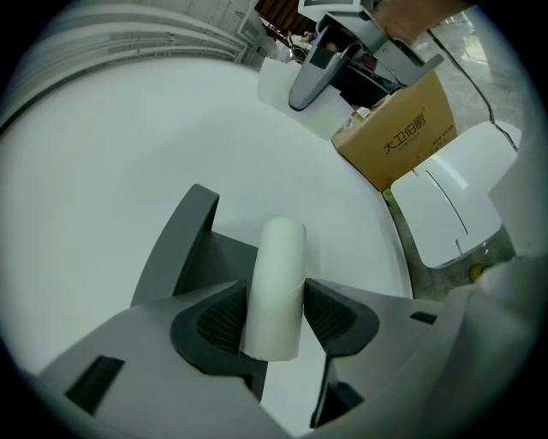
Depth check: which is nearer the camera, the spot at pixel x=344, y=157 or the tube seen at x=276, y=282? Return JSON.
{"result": "tube seen at x=276, y=282"}
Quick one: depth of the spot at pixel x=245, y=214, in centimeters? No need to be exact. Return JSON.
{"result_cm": 21}
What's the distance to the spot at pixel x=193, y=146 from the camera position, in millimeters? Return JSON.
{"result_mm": 224}
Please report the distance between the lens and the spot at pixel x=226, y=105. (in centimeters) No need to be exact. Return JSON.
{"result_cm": 39}
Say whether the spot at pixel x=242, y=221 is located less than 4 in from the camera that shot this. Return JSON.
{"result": false}
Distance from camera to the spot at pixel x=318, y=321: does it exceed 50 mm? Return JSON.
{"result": true}
